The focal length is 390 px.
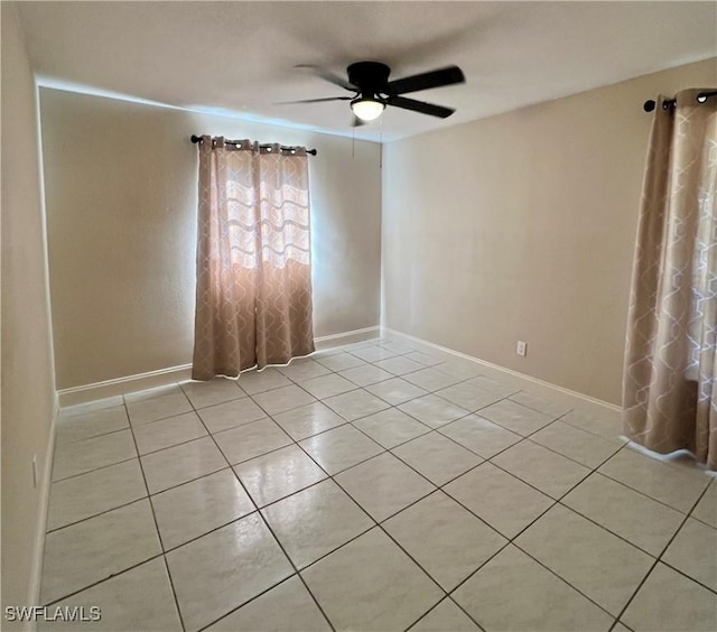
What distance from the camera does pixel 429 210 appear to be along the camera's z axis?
13.1 ft

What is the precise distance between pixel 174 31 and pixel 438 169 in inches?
101

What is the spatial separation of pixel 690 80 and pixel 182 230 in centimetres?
359

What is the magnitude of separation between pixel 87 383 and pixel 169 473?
1.38m

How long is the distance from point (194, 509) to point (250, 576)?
1.72ft

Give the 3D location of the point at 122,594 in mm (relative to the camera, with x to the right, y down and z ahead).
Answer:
(-882, 1042, 1463)

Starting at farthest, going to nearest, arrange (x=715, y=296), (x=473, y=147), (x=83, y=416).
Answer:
(x=473, y=147), (x=83, y=416), (x=715, y=296)

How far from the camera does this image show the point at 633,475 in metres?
2.18

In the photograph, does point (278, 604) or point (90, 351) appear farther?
point (90, 351)

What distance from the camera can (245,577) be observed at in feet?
5.05

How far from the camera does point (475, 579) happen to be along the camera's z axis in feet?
5.03

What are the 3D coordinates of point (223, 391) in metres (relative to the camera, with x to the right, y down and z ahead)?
(-1.13, 0.63, 3.26)

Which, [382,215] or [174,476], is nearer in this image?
[174,476]

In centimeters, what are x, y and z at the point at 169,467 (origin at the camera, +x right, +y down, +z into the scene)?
(-108, 87, 223)

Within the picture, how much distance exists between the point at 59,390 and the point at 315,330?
2.26 meters

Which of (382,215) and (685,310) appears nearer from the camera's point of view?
(685,310)

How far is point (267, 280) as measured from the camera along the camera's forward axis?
3682mm

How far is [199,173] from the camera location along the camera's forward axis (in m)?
3.23

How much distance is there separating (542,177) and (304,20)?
2073 millimetres

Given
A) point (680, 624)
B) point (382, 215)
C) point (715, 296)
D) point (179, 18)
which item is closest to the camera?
point (680, 624)

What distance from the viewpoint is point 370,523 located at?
1.82 metres

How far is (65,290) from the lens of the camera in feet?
9.37

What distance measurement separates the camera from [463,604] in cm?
143
